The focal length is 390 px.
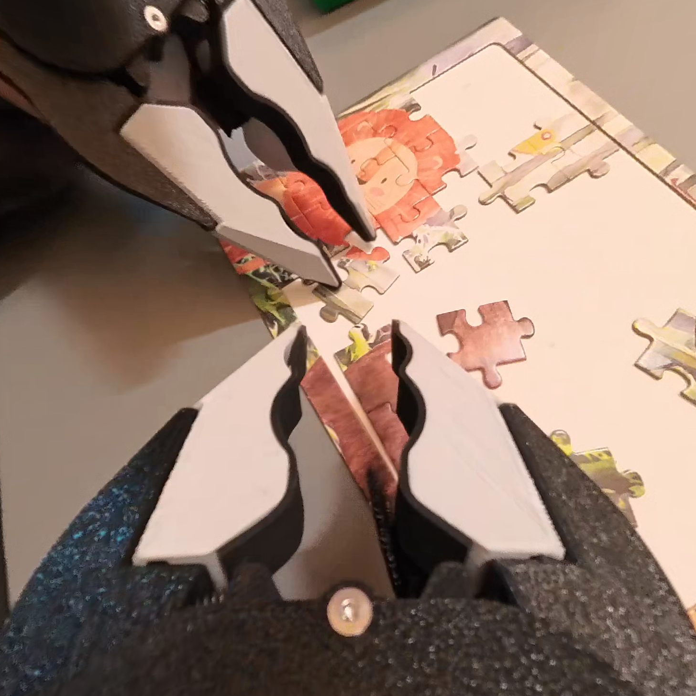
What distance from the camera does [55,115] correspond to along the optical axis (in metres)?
0.124

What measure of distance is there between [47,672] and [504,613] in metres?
0.059

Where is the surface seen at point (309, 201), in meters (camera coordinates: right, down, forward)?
(-0.021, -0.082, 0.222)

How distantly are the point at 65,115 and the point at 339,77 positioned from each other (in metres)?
0.180

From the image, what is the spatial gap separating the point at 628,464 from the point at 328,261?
153 millimetres

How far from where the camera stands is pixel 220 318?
20.7 centimetres

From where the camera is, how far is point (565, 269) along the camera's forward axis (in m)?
0.184

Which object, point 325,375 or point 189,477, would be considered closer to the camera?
point 189,477

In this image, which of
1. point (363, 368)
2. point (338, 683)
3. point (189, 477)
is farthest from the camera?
point (363, 368)

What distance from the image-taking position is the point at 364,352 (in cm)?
18.7

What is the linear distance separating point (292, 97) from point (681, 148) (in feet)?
0.633

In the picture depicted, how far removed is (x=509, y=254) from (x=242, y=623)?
190 mm

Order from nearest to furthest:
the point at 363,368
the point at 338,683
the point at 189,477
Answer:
the point at 338,683
the point at 189,477
the point at 363,368

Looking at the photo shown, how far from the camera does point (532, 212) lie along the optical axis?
0.649 feet

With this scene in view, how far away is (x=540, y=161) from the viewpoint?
8.12 inches

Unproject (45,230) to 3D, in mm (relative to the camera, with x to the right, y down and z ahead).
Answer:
(-188, -73, 248)

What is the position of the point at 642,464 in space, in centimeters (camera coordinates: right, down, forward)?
(11.9, 4.7, 15.1)

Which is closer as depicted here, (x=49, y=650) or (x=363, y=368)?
(x=49, y=650)

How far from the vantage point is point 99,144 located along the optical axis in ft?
0.428

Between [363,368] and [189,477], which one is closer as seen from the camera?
[189,477]

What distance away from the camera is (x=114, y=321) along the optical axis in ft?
0.713

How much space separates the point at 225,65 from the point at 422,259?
11.3 centimetres

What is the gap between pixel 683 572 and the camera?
0.447ft
